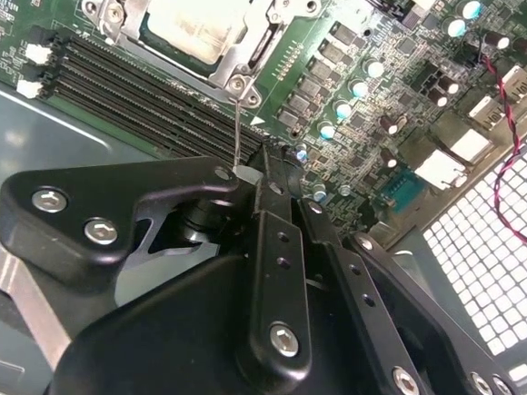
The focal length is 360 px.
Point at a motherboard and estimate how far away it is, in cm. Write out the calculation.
Pixel: (353, 65)
Edges: (36, 99), (522, 99)
Apparent size = 522 − 36 = 486 px
Actual size ≈ 25.3 cm
Depth = focal length × actual size ÷ apparent size = 360 × 25.3 ÷ 486 = 18.7 cm
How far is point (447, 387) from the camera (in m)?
0.078
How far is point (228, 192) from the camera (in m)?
0.107
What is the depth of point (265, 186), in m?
0.119
